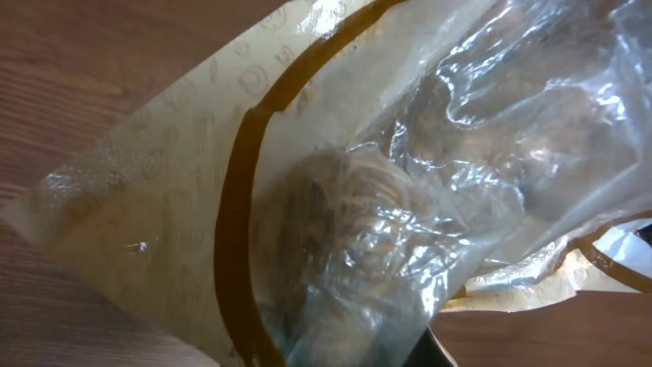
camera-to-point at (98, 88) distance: 334 millimetres.
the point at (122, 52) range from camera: 344 millimetres.
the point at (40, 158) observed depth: 314 millimetres.
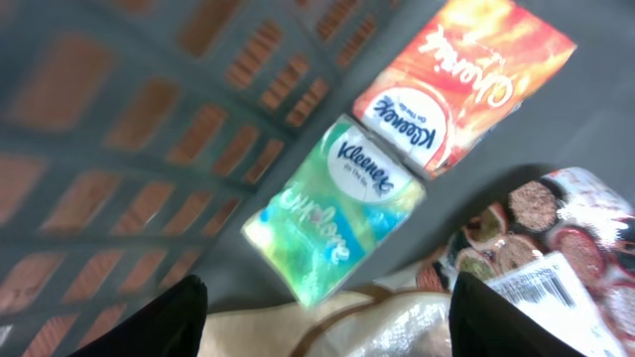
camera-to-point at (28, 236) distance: 98 millimetres.
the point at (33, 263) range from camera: 105 millimetres.
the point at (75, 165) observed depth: 94 millimetres.
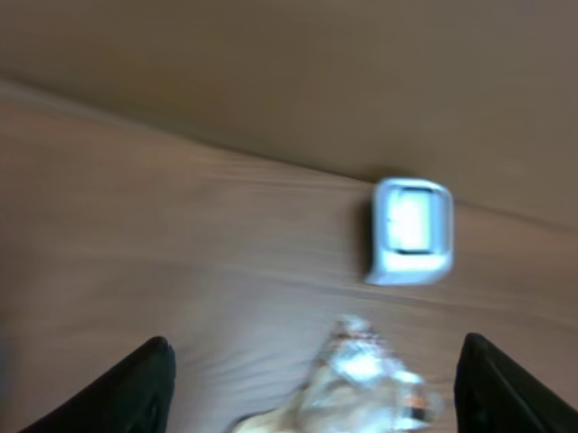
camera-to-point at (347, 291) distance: 512 millimetres.
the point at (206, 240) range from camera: 498 millimetres.
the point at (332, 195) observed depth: 561 millimetres.
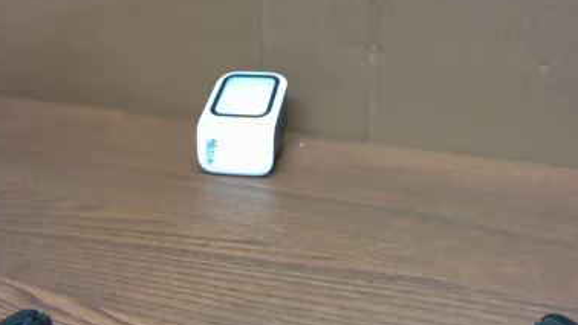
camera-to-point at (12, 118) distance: 768 millimetres.
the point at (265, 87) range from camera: 598 millimetres.
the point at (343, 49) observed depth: 618 millimetres.
